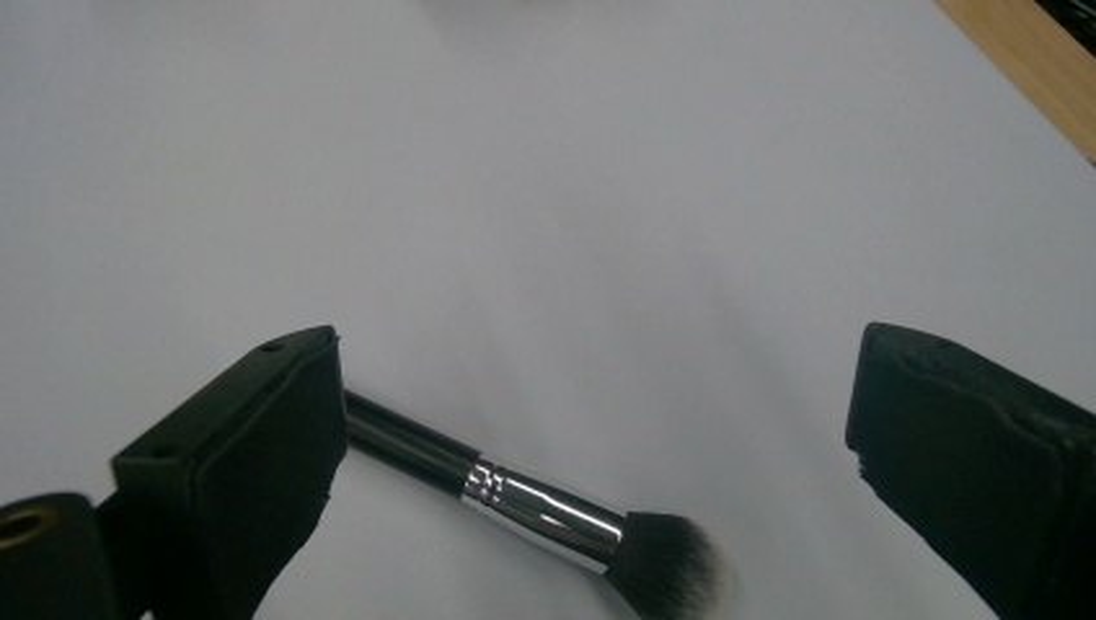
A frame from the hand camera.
Length of the chrome ferrule at (554, 517) in metres? A rough figure will do. Return JSON.
Answer:
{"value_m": 0.05}
Please report the distance between the lens and the chrome ferrule at (554, 517). (in metres) A rough figure will do. Return JSON.
Answer:
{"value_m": 0.17}
what is distance of the chrome-collared black brush at (650, 548) to the camera
(in metres) A rough figure will do. Return JSON.
Answer:
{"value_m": 0.17}
